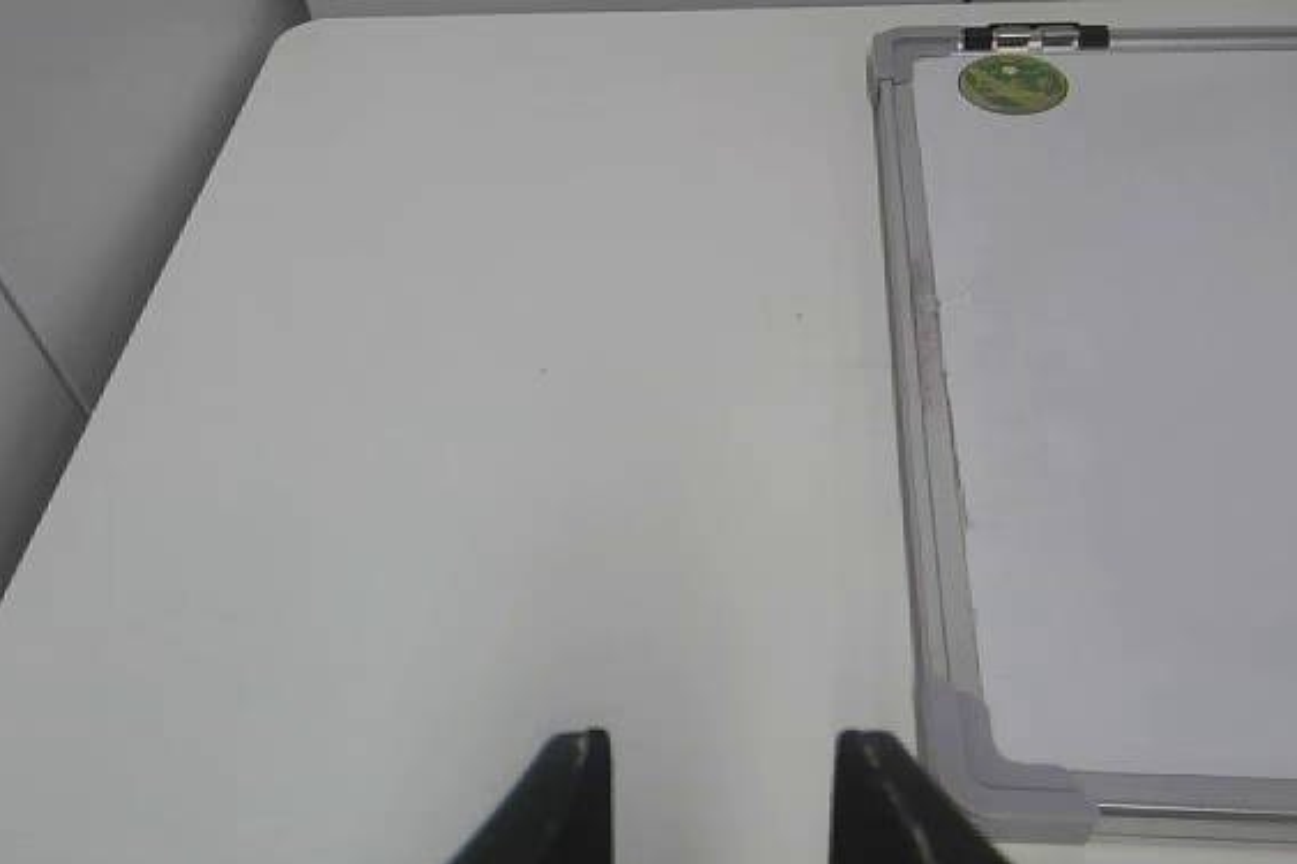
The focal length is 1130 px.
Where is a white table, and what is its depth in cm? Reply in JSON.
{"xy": [521, 415], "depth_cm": 47.8}
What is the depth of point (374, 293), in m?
0.530
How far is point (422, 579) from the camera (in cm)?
42.6
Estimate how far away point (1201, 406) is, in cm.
45.9
